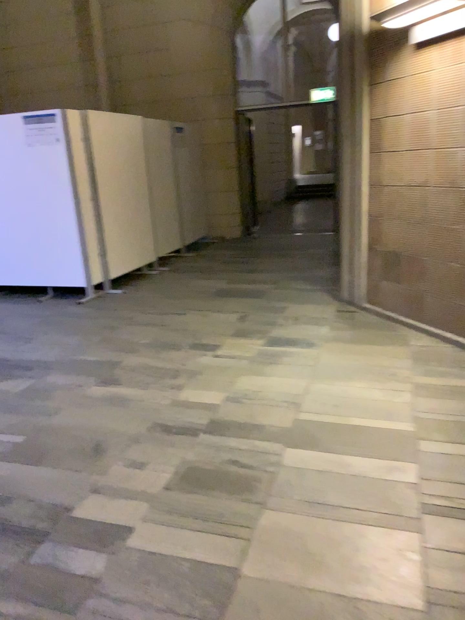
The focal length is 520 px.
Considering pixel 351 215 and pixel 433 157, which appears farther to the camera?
pixel 351 215

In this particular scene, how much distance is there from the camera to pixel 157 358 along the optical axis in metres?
3.79

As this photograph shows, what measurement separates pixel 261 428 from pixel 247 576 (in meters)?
0.99

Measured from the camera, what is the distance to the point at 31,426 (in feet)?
9.43

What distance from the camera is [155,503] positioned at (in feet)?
6.99

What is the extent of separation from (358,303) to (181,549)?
323cm

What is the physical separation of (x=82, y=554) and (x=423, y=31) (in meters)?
3.64

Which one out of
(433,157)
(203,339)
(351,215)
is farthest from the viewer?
(351,215)

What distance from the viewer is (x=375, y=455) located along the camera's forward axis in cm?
238

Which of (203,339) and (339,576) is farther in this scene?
(203,339)

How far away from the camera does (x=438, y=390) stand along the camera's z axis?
2982 mm

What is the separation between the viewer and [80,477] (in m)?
2.36

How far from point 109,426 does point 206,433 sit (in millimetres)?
557

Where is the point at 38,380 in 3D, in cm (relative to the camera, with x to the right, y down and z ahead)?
(-132, 53, 354)

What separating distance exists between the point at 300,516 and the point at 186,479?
54cm

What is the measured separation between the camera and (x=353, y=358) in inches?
139

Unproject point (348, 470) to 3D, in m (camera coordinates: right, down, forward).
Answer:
(0.52, 0.74, 2.28)

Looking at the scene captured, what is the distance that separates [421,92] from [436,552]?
3.02m

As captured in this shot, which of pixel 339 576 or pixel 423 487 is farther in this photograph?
pixel 423 487

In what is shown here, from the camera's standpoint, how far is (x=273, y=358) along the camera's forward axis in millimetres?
3621

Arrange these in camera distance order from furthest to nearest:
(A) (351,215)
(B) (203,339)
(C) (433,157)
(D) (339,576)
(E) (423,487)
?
(A) (351,215) → (B) (203,339) → (C) (433,157) → (E) (423,487) → (D) (339,576)

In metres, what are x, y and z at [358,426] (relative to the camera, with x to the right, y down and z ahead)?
(0.65, 0.63, 2.64)

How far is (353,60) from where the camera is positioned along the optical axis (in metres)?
4.24
